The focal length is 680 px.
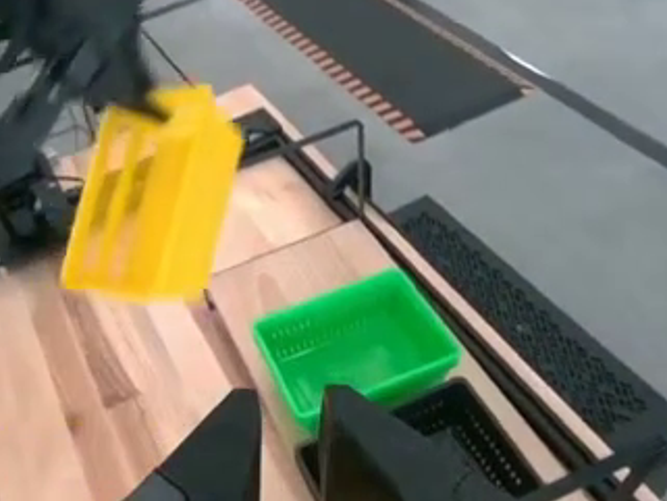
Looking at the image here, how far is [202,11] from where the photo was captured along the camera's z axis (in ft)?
10.349

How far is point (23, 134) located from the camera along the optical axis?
1.396 ft

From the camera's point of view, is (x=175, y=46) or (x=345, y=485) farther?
(x=175, y=46)

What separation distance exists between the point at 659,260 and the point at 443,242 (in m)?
0.987

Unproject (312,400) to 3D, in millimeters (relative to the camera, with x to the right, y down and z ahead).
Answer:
(-21, 141, 633)

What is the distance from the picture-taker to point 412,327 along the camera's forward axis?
2.100 ft

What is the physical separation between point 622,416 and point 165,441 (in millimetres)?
646

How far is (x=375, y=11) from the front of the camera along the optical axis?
9.866ft

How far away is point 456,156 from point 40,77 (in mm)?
1959

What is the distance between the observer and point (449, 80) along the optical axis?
2605 mm

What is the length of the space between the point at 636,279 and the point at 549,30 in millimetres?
1291

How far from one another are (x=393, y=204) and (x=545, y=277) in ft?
1.625

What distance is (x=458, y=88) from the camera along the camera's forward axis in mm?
2571

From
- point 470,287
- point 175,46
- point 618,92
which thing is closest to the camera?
point 470,287

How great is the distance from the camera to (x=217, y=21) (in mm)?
3058

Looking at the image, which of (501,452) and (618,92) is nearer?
(501,452)

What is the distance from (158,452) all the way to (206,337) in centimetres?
14.9

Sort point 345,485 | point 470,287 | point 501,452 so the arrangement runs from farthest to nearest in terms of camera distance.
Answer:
1. point 470,287
2. point 501,452
3. point 345,485

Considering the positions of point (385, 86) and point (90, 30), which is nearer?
point (90, 30)

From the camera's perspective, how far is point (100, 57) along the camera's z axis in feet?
1.437

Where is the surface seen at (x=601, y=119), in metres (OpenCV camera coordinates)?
(0.857, -0.421, 2.393)

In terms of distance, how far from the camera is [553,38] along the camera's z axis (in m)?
2.757

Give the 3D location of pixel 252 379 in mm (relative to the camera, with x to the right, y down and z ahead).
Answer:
(-88, 138, 712)
